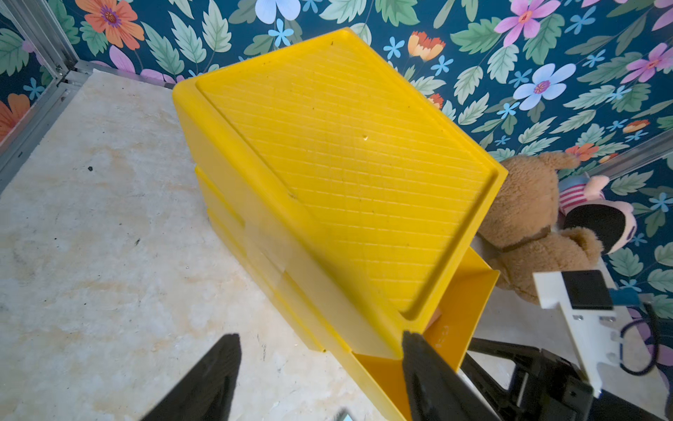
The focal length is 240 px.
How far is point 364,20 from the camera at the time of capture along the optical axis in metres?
0.364

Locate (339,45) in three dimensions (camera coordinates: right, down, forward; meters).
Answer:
(0.014, -0.147, 0.221)

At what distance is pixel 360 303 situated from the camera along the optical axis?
0.125 metres

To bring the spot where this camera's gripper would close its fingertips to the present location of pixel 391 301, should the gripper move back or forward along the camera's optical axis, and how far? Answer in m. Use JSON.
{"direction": "forward", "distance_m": 0.034}

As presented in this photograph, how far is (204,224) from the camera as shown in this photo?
1.112 ft

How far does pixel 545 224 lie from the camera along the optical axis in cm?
38.0

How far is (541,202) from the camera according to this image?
0.375 metres

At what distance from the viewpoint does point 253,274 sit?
296 millimetres

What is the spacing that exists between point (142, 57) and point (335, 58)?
40.8 cm

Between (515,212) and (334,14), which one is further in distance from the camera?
(515,212)

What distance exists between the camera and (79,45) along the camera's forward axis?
0.401 meters

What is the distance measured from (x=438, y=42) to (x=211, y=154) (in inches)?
16.36

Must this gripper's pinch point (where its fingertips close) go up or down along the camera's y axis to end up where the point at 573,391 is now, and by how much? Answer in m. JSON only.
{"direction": "down", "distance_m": 0.078}

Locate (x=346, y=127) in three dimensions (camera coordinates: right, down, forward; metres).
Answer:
(0.016, -0.060, 0.178)

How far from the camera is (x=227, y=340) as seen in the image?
0.087 meters

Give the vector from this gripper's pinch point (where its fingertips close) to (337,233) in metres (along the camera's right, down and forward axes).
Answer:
(0.007, -0.039, 0.044)

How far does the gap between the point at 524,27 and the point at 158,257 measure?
2.042ft

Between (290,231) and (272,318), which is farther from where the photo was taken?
(272,318)

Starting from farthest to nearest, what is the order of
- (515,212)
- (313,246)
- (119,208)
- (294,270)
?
(515,212)
(119,208)
(294,270)
(313,246)

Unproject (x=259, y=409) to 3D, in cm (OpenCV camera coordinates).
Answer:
(-7.5, 21.1, 26.8)

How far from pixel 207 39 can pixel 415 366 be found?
1.630 feet

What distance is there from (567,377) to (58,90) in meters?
0.716

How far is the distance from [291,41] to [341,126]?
30.2 cm

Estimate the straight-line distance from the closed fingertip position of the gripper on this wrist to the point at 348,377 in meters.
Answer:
0.260

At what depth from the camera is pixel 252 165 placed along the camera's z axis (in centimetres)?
13.9

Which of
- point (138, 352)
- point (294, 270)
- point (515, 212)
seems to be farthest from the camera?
point (515, 212)
